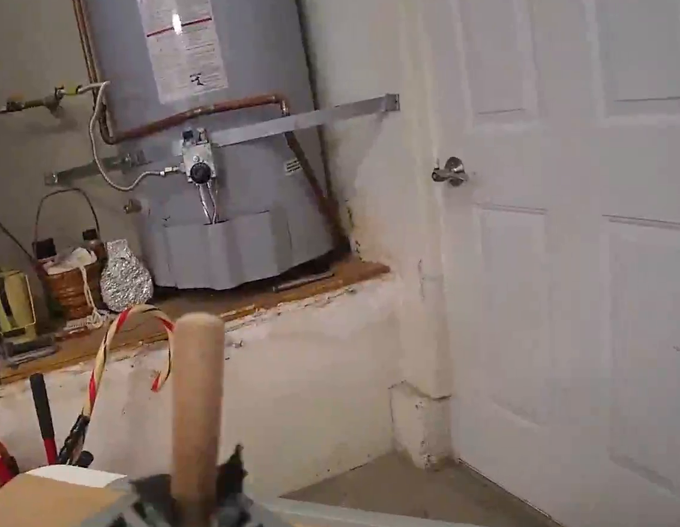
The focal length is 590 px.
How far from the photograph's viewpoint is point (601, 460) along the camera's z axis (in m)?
1.318

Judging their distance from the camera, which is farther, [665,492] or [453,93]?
[453,93]

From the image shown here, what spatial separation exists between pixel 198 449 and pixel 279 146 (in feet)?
5.289

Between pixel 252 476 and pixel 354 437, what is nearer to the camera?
pixel 252 476

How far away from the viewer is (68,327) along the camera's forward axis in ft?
5.069

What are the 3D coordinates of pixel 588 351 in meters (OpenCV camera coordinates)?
(0.527, 0.178, 1.301)

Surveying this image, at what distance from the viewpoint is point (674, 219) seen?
3.517 feet

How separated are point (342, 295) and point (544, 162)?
0.644 m

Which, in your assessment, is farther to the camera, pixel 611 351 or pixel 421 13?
pixel 421 13

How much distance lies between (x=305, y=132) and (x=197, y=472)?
1.779 meters

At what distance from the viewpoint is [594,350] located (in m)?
1.286

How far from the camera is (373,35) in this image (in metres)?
1.623

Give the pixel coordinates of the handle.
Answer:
[195,402]

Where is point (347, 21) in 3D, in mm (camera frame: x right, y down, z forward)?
(33, -675, 1697)

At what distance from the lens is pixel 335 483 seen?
1.764 m

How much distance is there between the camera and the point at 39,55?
6.022ft

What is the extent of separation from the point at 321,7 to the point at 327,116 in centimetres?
39.6

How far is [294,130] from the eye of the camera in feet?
5.689
